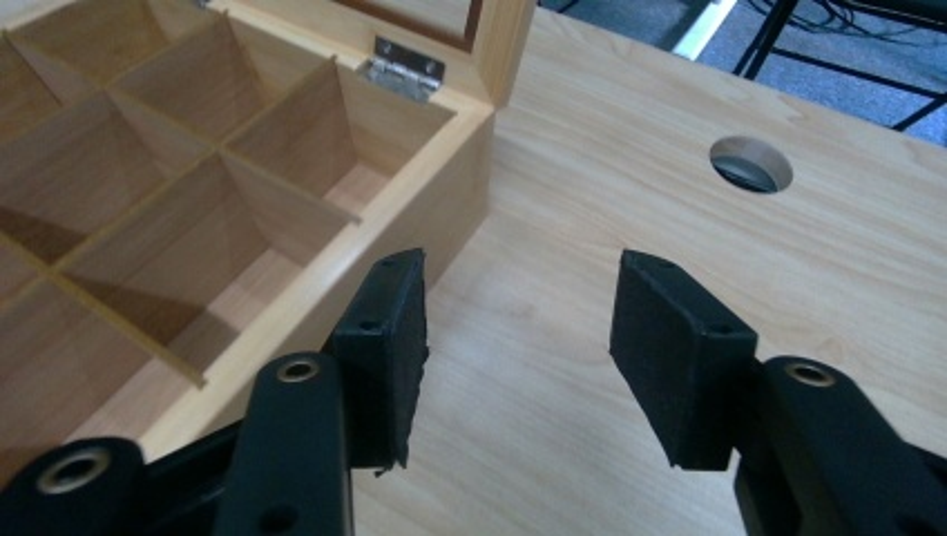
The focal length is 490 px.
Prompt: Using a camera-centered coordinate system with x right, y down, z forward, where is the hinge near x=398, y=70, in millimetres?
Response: (-33, -88, 217)

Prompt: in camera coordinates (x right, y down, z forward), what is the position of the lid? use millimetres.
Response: (1, -92, 196)

